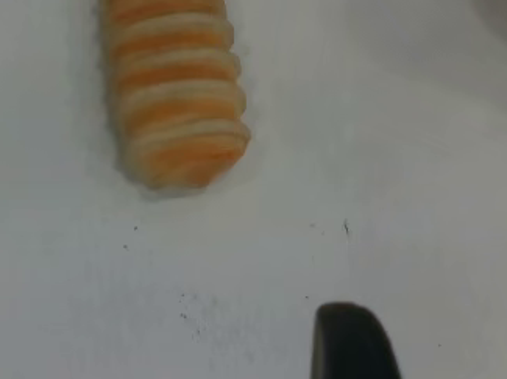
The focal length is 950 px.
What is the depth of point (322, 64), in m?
0.50
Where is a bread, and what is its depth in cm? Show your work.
Location: (178, 100)
Endpoints: (106, 59), (232, 37)
Apparent span = √((232 - 106)² + (59 - 37)²) = 128 px
Physical span ≈ 6.3 cm
Depth = focal length × physical span / apparent span = 950 × 6.3 / 128 = 46.8 cm
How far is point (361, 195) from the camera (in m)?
0.47
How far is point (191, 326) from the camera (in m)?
0.44
